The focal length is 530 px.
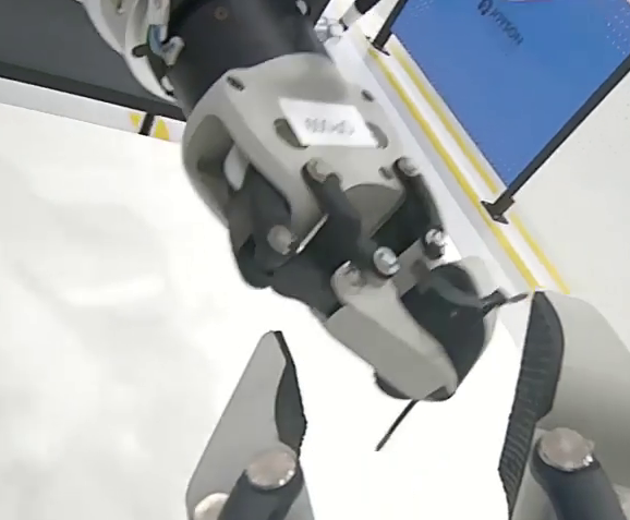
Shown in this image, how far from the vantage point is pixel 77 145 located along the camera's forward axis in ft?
1.547

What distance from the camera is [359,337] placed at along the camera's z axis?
0.551ft

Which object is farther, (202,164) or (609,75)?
(609,75)

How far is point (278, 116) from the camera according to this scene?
17.4 cm

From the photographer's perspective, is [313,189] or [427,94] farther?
[427,94]

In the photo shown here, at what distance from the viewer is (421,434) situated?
0.448 m

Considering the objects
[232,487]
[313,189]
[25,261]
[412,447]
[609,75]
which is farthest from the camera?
[609,75]

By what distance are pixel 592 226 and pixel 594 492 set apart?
1767 mm

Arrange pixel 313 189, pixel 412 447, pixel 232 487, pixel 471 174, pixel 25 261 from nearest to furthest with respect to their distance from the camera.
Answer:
pixel 232 487
pixel 313 189
pixel 25 261
pixel 412 447
pixel 471 174

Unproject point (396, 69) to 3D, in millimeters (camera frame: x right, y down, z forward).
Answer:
(293, -707, 1974)

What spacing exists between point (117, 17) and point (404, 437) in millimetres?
356

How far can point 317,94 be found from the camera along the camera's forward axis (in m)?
0.189

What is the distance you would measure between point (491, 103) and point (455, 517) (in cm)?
164.8

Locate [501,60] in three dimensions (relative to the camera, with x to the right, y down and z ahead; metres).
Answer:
(0.621, -0.685, 1.740)

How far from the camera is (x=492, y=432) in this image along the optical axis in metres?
0.488

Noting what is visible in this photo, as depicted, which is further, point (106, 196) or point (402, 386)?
point (106, 196)

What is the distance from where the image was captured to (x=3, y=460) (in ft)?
0.976

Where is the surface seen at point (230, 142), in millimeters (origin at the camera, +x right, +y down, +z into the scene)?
(-27, -38, 183)

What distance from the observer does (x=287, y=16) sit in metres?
0.196

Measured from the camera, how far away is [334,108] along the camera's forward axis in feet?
0.627

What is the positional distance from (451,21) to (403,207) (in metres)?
1.877

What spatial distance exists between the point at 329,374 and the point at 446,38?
1712 mm

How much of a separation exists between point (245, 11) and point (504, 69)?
70.00 inches
